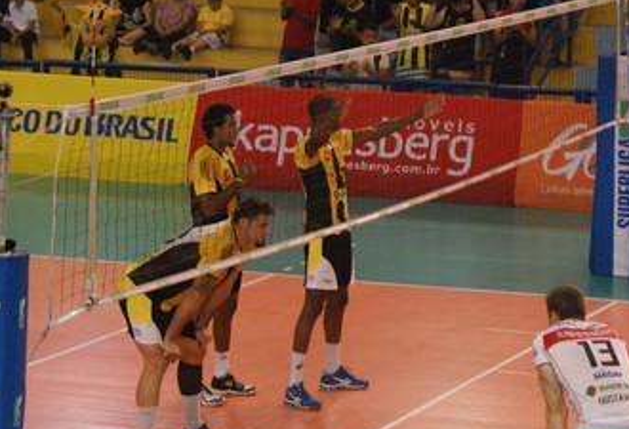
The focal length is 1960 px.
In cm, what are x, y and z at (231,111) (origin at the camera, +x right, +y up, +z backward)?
(-57, 70, -1349)

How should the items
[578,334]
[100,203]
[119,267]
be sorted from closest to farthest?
[578,334], [119,267], [100,203]

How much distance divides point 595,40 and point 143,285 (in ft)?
52.5

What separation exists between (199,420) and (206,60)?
49.6 ft

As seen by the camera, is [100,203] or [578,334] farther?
[100,203]

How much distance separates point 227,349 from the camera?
14.8 m

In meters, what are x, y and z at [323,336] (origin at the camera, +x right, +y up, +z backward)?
(0.07, -1.03, -16.66)

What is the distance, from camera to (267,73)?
12.1 m

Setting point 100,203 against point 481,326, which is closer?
point 481,326

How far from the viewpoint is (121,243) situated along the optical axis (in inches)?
812

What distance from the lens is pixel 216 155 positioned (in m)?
13.5

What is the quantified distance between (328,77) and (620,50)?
246 inches

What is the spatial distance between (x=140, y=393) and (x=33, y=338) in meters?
3.81

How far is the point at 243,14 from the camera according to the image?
28793 millimetres

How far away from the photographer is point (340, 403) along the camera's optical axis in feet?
47.7

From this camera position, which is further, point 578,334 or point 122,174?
point 122,174

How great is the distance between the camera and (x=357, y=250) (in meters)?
20.6

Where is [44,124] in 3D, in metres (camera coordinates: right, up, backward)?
(-3.46, 1.15, -25.52)

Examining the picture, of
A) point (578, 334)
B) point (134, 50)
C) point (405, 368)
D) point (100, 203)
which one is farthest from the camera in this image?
point (134, 50)

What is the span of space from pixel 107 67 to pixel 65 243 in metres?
6.07

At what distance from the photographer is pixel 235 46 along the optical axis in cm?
2860

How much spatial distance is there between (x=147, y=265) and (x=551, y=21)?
14.8 meters

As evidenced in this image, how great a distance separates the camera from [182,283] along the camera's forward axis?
1277cm
